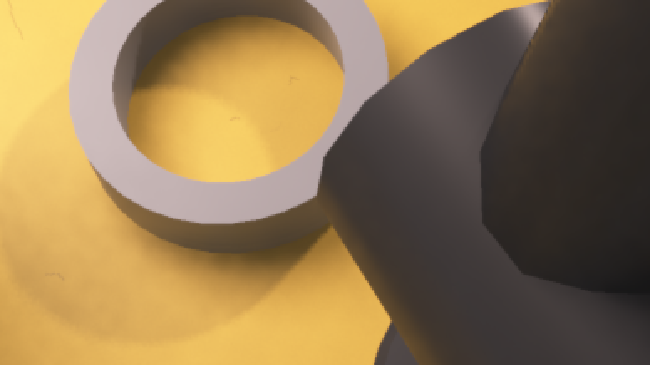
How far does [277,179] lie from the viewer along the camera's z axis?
534 mm

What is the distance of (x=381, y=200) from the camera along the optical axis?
0.374m

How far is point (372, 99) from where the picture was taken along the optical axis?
1.227 ft

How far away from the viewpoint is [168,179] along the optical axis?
538mm

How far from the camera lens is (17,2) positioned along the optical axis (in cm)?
60.0

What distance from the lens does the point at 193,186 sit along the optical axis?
0.536m

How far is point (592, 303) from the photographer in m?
0.341

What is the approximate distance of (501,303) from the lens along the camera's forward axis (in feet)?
1.150
